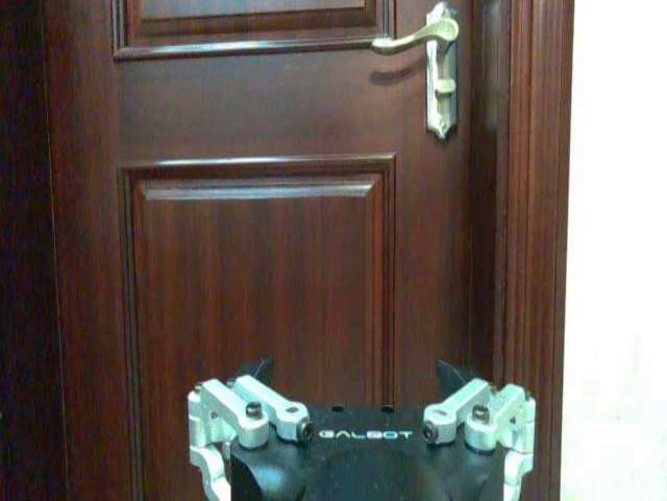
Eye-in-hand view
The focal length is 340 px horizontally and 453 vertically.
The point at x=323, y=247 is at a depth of 53 centimeters.
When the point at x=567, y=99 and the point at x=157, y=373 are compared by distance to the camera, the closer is the point at x=567, y=99.
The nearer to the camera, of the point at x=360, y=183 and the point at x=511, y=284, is the point at x=511, y=284.
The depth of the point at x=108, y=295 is 56 centimeters.
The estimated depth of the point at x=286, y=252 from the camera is 54 centimeters.
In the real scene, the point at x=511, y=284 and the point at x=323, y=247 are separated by 27 centimeters, point to point.
